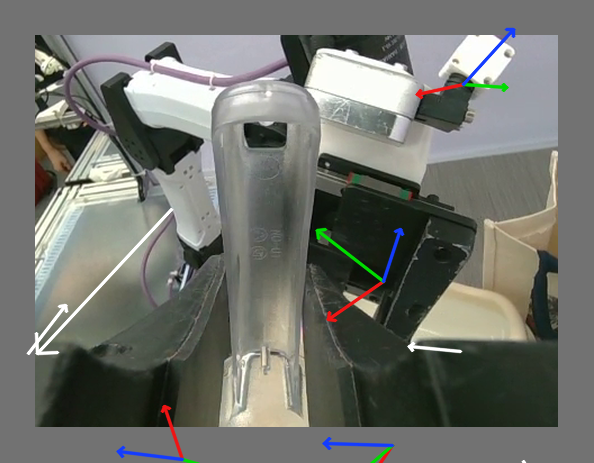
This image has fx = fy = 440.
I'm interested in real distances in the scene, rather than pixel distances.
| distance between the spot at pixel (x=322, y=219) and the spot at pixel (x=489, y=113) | 77.4cm |
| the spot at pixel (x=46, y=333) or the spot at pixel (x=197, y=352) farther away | the spot at pixel (x=46, y=333) |
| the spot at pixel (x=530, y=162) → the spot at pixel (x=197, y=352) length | 93.4cm |
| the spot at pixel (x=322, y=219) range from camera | 24.6cm |
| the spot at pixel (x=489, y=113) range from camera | 88.5cm |
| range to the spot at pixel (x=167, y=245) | 92.7cm |
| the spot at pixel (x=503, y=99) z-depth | 86.2cm |
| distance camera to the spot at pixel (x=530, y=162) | 86.7cm |
